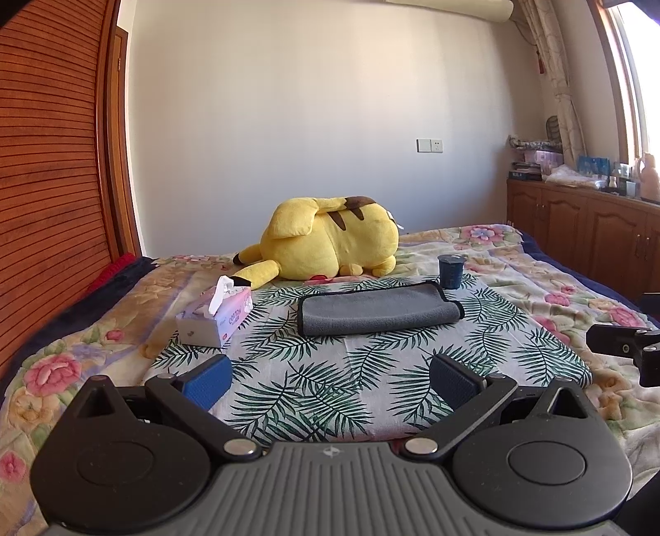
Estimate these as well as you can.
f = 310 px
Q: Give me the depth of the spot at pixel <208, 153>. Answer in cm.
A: 162.5 centimetres.
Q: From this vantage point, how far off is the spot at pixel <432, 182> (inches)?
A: 70.2 inches.
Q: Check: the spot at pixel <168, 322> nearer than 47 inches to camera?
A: Yep.
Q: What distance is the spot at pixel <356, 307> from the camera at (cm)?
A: 58.7 centimetres.
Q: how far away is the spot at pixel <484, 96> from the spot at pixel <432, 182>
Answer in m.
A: 0.747 metres.
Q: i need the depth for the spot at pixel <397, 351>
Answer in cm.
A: 45.2 centimetres.
